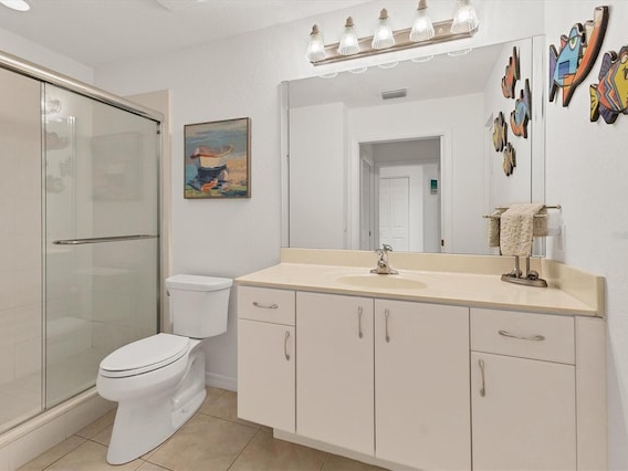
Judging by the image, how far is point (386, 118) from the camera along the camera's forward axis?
1.88m

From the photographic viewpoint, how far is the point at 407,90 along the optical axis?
5.99 feet

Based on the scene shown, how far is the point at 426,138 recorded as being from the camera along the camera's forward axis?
181 cm

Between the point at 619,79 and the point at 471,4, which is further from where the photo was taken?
the point at 471,4

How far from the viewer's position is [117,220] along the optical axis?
213 cm

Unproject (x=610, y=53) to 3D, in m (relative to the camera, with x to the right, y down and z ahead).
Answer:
(0.86, -0.53, 1.03)

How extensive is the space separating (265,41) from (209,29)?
364mm

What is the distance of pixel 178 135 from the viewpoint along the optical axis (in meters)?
2.33

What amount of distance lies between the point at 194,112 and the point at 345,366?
74.8 inches

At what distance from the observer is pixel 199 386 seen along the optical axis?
206 centimetres

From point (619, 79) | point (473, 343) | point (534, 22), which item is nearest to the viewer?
point (619, 79)

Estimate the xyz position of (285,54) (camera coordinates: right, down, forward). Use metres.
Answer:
(-0.18, -1.10, 2.05)

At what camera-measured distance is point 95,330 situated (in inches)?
79.3

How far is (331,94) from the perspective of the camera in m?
1.97

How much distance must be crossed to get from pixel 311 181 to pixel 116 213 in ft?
4.18

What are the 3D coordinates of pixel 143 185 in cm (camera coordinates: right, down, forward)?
(-118, -35, 228)

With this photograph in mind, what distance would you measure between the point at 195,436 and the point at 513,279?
5.73ft

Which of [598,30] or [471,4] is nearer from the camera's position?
[598,30]

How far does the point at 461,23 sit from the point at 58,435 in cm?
286

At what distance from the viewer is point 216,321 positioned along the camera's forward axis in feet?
6.71

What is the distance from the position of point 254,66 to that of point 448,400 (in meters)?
2.07

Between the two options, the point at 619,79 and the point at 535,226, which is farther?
the point at 535,226

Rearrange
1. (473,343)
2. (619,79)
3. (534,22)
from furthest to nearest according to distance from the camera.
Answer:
1. (534,22)
2. (473,343)
3. (619,79)
